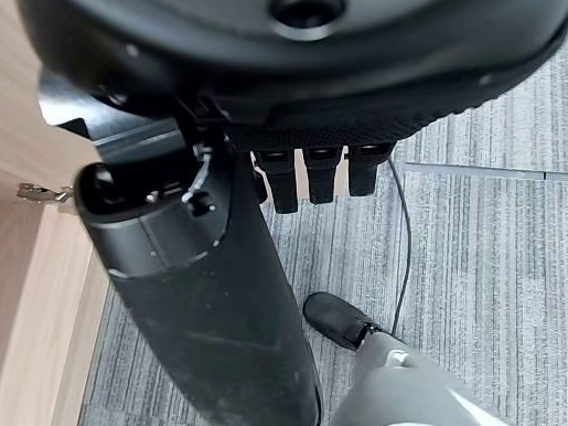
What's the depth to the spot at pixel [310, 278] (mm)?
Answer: about 577 millimetres
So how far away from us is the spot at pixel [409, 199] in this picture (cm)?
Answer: about 60.5 centimetres
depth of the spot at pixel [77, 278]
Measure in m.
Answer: about 0.482 metres
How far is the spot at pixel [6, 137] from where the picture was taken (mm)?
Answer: about 254 millimetres
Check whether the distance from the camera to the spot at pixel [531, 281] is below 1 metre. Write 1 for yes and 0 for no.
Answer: 1
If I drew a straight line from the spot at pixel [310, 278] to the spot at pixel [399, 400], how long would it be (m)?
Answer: about 0.424 metres
